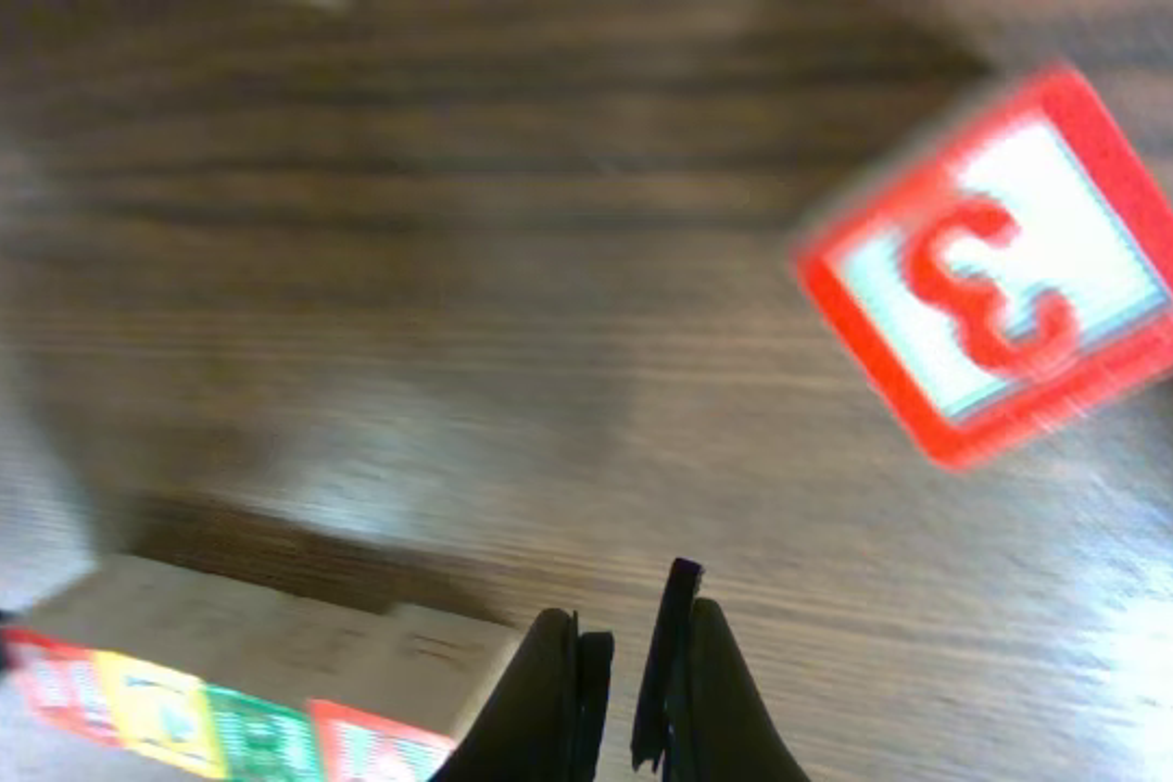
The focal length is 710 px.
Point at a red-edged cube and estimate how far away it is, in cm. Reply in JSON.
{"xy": [1015, 289], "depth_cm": 7.0}
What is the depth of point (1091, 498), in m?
0.103
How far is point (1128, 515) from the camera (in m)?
0.102
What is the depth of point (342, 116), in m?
0.122
